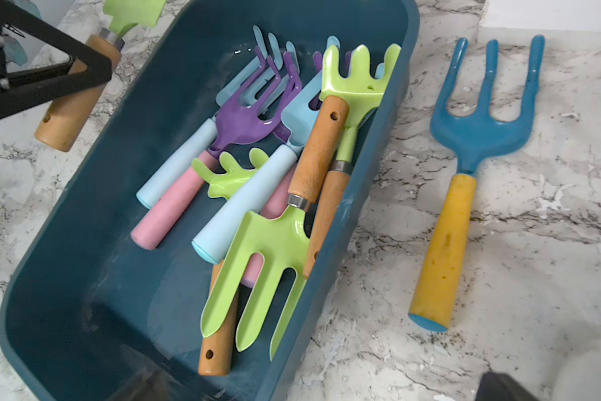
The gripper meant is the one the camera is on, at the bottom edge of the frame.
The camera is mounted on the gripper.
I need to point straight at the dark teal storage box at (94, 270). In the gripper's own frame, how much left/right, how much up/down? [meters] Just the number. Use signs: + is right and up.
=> (-0.205, -0.109)
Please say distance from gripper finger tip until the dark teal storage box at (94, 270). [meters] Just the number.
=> 0.303
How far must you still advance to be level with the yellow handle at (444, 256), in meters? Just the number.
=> 0.120
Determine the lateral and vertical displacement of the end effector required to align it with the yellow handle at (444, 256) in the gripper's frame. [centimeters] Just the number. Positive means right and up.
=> (+8.4, -3.9)
